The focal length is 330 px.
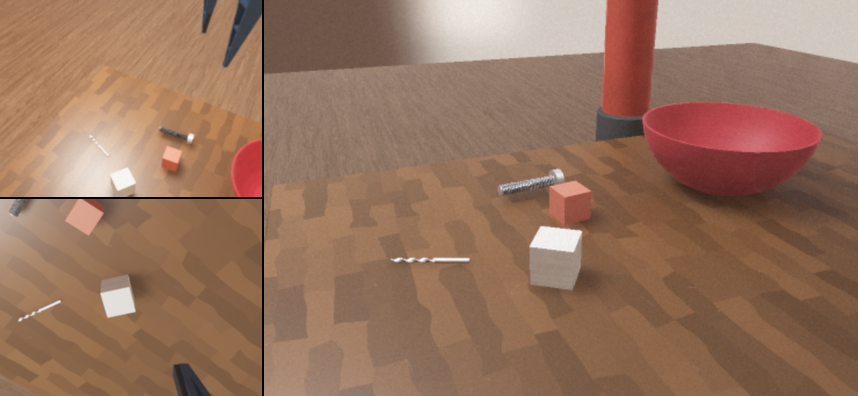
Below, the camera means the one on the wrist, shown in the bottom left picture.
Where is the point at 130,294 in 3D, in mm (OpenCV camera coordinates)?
(-1, -4, 394)

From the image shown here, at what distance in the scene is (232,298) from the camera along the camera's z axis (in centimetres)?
44.5

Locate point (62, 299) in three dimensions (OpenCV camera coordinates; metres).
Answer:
(-0.090, 0.003, 0.433)

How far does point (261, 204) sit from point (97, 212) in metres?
0.19

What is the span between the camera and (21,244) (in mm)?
393

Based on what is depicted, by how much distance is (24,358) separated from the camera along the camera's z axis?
1.570 ft

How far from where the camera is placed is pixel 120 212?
1.247 ft

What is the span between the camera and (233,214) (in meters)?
0.39

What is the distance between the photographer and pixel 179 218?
388 mm

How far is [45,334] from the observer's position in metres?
0.46

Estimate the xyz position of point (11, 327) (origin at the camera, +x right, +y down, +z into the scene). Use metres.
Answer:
(-0.165, 0.041, 0.451)

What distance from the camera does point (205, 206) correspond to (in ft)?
1.25

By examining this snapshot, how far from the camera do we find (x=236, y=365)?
1.643 ft
